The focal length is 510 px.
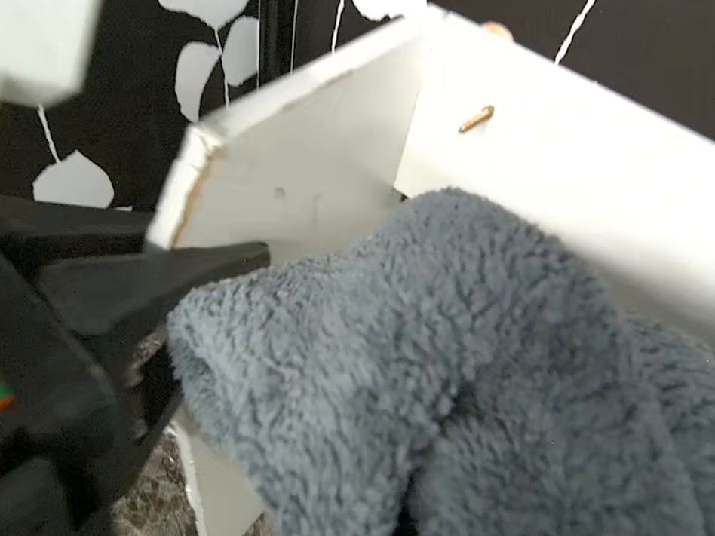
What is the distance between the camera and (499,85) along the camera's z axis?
180 mm

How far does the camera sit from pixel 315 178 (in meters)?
0.169

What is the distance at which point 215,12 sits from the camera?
0.495 meters

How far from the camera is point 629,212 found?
0.183 meters

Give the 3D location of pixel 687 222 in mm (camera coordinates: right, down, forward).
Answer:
(111, -15, 173)

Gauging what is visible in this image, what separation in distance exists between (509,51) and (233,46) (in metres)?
0.444

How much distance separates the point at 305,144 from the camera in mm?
153

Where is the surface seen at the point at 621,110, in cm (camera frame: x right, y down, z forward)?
(8.7, -4.9, 16.6)

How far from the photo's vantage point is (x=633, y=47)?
0.358 meters

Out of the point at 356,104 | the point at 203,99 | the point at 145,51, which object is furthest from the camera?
the point at 203,99

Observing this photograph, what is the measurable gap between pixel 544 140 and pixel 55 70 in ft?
0.528

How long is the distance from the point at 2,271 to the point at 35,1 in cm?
7.0

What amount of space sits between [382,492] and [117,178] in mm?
530

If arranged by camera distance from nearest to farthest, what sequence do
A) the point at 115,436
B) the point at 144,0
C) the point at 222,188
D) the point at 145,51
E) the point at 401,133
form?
the point at 115,436 < the point at 222,188 < the point at 401,133 < the point at 144,0 < the point at 145,51

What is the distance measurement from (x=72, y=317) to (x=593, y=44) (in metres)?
0.391

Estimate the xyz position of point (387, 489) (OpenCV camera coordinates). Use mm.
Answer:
(4, 27, 70)

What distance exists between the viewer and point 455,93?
0.622 ft

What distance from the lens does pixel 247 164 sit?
0.138 m

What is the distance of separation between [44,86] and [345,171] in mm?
119

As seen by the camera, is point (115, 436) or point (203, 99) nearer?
point (115, 436)

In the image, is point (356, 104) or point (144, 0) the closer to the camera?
point (356, 104)

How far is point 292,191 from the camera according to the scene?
0.533ft
